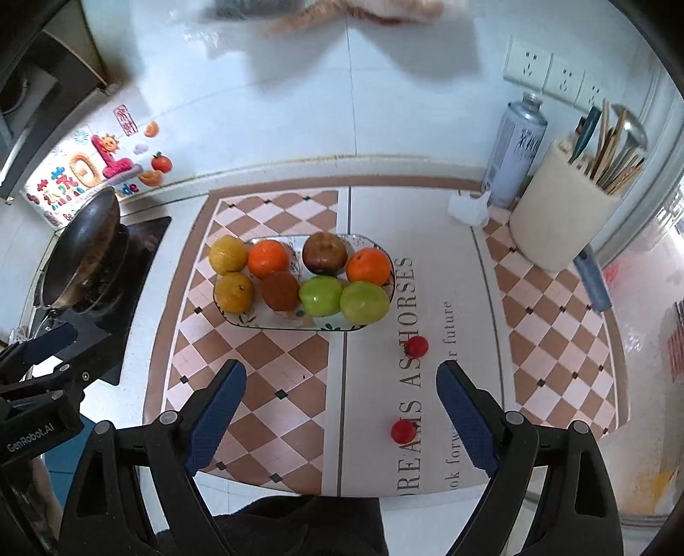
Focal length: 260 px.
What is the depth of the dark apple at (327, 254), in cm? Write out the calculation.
Physical span ≈ 6.6 cm
Edges: (304, 243), (346, 264)
Span in pixels = sqrt((346 - 304)^2 + (264 - 243)^2) = 47 px
Distance from the camera = focal length * physical span / span in pixels = 260 * 6.6 / 47 = 36.5 cm
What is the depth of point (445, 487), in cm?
25.2
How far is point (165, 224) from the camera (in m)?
0.515
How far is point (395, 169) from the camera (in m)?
0.493
